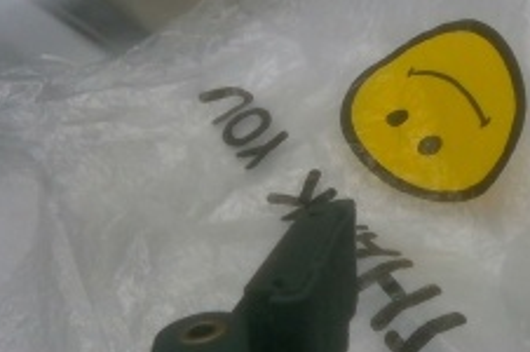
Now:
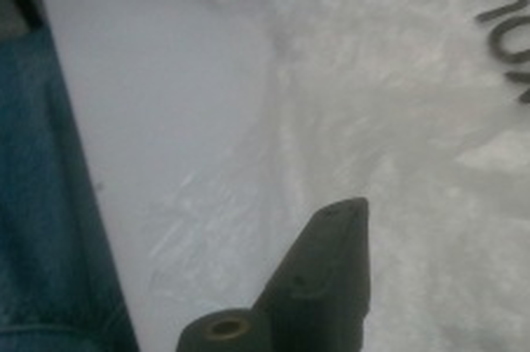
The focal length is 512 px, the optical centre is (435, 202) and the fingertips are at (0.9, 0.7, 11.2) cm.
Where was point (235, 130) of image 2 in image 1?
[12, 258]
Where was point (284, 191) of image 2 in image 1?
[60, 286]
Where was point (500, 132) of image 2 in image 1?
[232, 193]
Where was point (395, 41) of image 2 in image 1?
[145, 155]
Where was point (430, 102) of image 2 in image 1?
[177, 189]
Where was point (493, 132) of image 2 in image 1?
[227, 195]
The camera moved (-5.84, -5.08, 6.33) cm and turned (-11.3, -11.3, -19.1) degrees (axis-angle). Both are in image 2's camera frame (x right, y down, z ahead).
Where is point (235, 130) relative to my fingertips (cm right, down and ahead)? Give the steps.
Same point in image 1: (12, 258)
Lens distortion: small
With the camera's turn undone = (12, 258) rotated by (11.3, 11.3, 19.1) degrees = (172, 46)
Shift in y = 46 - 130 = -84 px
Pixels from centre = 46 - 202 = -156 px
Depth = (focal length · move down - pixels from centre · move ahead) / shift = (512 · (-5.08) - (-156) · 6.33) / (-84) = (-2600.96 - (-987.48)) / (-84) = -1613.48 / (-84) = 19.2 cm
Right of the camera = (x - centre x) · depth / focal length = (235 - 435) · 19.2 / 512 = -7.5 cm
Down from the camera = (y - centre y) · depth / focal length = (130 - 202) · 19.2 / 512 = -2.7 cm
From the fingertips = (right, down, depth) - fingertips = (-7.5, -2.7, 19.2) - (0.9, 0.7, 11.2) = (-8.4, -3.4, 8.0) cm
Between the fingers? no
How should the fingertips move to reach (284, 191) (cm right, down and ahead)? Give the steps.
Same point in image 1: (60, 286)
Lens distortion: small
With the camera's turn undone = (60, 286) rotated by (11.3, 11.3, 19.1) degrees = (203, 84)
Shift in y = 84 - 191 = -107 px
Pixels from centre = 84 - 202 = -118 px
Depth = (focal length · move down - pixels from centre · move ahead) / shift = (512 · (-5.08) - (-118) · 6.33) / (-107) = (-2600.96 - (-746.94)) / (-107) = -1854.02 / (-107) = 17.3 cm
Right of the camera = (x - centre x) · depth / focal length = (284 - 435) · 17.3 / 512 = -5.1 cm
Down from the camera = (y - centre y) · depth / focal length = (191 - 202) · 17.3 / 512 = -0.4 cm
From the fingertips = (right, down, depth) - fingertips = (-5.1, -0.4, 17.3) - (0.9, 0.7, 11.2) = (-6.0, -1.1, 6.1) cm
Between the fingers? no
